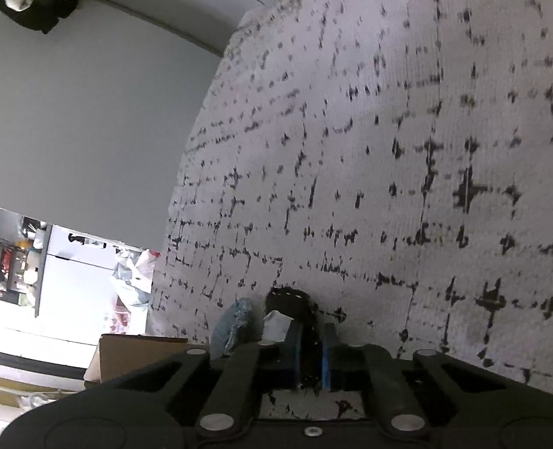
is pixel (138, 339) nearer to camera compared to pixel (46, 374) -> Yes
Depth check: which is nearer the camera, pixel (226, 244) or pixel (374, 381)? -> pixel (374, 381)
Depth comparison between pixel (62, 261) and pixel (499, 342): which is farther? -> pixel (62, 261)
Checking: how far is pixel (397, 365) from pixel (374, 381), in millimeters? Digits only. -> 12
